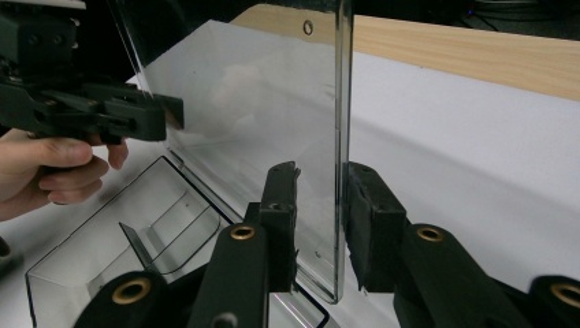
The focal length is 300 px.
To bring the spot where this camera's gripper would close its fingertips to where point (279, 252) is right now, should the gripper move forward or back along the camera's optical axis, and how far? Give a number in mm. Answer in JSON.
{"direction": "back", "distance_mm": 38}

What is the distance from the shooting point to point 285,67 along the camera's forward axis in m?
0.082

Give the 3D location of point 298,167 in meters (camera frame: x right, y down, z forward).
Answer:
(0.003, 0.001, 0.098)

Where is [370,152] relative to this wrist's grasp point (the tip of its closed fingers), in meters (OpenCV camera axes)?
(0.053, -0.015, 0.118)

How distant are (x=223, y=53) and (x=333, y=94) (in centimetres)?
5.2

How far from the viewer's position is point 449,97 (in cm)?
23.7

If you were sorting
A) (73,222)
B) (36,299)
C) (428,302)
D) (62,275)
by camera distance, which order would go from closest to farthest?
(428,302)
(36,299)
(62,275)
(73,222)

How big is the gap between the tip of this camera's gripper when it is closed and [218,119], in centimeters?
6.8

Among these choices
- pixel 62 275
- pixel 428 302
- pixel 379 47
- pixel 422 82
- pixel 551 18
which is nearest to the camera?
pixel 428 302

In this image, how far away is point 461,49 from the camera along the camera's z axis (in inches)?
11.76

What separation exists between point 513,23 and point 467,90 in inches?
57.11

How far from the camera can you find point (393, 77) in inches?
10.84

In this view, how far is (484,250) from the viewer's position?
0.530ft

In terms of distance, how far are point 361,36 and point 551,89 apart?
20.9cm

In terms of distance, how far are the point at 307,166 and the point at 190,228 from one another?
17.8 cm

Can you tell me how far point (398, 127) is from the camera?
0.773 ft

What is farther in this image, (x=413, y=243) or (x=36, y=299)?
(x=36, y=299)

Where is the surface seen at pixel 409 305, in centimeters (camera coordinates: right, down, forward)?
(2.7, 3.2, 6.7)

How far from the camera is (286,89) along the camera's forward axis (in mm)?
86

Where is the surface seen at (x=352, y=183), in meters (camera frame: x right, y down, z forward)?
(0.019, 0.006, 0.089)

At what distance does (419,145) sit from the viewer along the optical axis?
0.219m

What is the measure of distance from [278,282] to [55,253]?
0.707ft

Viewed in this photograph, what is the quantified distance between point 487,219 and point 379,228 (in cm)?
13.7

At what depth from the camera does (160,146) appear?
33.4cm

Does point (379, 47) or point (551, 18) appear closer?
point (379, 47)

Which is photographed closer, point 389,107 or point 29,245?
point 389,107

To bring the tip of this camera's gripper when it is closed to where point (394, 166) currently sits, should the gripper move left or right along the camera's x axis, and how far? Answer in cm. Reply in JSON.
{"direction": "right", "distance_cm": 6.7}
